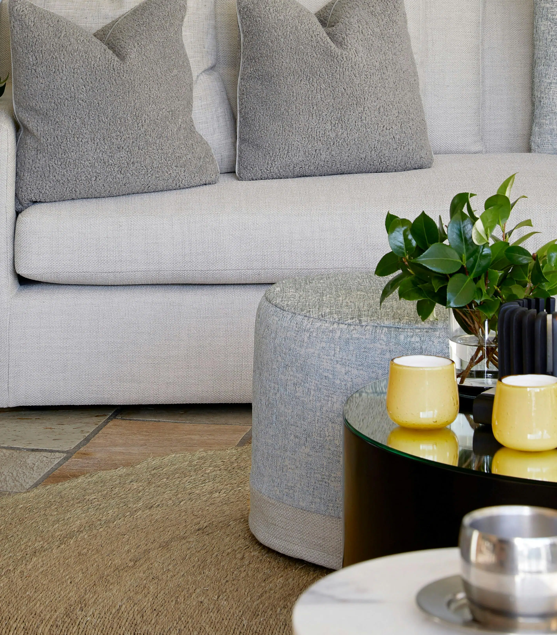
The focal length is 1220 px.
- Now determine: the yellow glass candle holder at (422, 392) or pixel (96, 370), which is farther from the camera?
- pixel (96, 370)
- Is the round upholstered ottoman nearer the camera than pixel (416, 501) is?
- no
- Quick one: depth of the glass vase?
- 187 cm
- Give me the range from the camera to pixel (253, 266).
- 286 cm
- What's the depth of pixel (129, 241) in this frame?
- 286 cm
